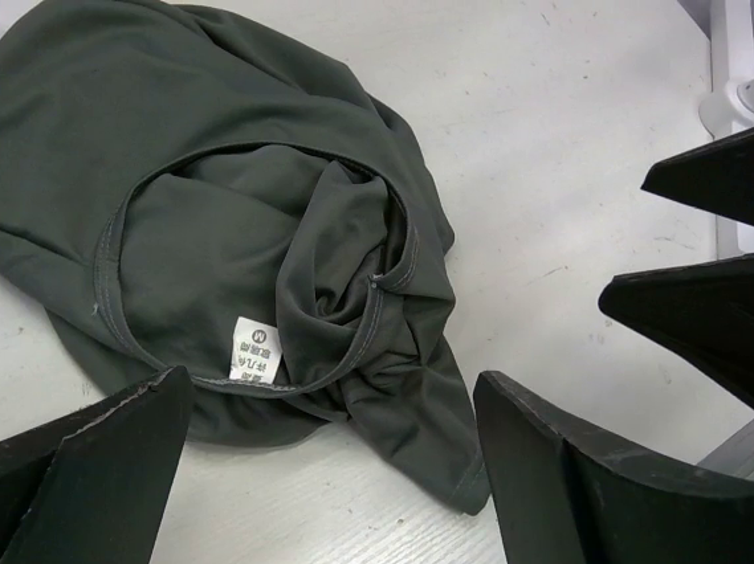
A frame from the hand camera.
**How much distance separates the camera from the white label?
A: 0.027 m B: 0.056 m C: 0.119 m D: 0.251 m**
D

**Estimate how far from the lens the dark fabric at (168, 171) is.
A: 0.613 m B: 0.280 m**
B

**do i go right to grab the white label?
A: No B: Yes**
A

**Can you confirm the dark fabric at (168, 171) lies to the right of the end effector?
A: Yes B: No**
B

